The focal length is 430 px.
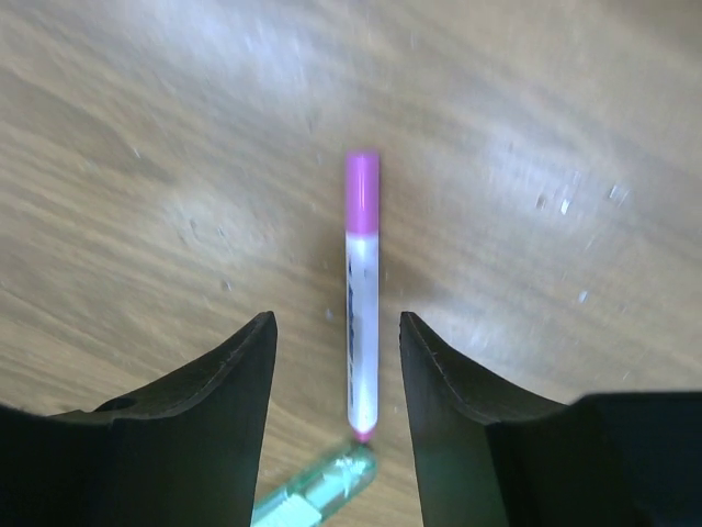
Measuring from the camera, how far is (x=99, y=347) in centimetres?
19.8

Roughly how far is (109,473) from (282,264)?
12.9cm

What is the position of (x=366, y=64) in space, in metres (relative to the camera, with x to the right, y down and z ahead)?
(0.005, -0.073, 0.155)

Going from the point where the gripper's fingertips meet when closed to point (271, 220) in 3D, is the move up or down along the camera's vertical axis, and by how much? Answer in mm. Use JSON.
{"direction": "up", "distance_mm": 38}

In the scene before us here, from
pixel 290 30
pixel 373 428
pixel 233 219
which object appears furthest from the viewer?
pixel 373 428

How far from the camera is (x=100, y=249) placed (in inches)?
7.22

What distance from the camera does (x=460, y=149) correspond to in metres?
0.161

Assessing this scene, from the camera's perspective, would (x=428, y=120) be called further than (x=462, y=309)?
No

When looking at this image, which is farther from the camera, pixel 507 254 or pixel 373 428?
pixel 373 428

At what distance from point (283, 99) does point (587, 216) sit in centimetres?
12.4

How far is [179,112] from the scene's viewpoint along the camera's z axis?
0.164m

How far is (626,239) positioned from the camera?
16.7 cm

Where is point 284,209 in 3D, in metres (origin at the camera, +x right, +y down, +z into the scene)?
(-0.028, -0.023, 0.173)

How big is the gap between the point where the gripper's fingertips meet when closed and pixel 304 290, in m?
0.038

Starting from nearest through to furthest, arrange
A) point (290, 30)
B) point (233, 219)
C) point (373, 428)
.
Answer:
point (290, 30), point (233, 219), point (373, 428)

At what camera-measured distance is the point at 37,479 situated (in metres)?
0.043

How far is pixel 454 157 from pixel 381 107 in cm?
3.3

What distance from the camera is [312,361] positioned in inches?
7.57

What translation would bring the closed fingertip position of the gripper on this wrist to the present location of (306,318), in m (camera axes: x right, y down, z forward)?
(-0.014, 0.003, 0.037)

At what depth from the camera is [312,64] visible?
156 mm

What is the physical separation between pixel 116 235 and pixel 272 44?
101 mm

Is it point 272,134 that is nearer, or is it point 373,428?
point 272,134

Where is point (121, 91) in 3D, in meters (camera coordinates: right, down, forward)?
(-0.089, -0.067, 0.163)

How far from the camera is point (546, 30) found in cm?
14.8

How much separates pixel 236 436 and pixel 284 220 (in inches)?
3.74

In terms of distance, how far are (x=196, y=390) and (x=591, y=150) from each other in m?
0.155

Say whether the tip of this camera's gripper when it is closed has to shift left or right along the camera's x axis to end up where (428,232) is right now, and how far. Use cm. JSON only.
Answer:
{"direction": "right", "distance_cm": 3.6}
